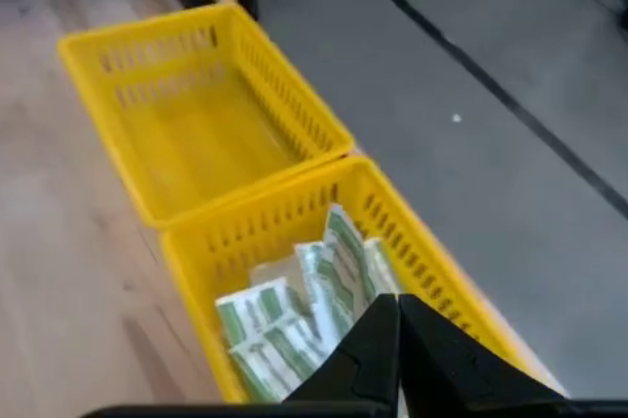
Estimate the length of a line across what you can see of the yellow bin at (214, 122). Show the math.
Real size ≈ 11.7 cm
Edges: (102, 140), (287, 60)
Size in pixels = √((287 - 102)² + (140 - 60)²) = 202 px
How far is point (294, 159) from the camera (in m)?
0.29
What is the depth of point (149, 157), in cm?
27.9
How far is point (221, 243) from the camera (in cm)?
21.4
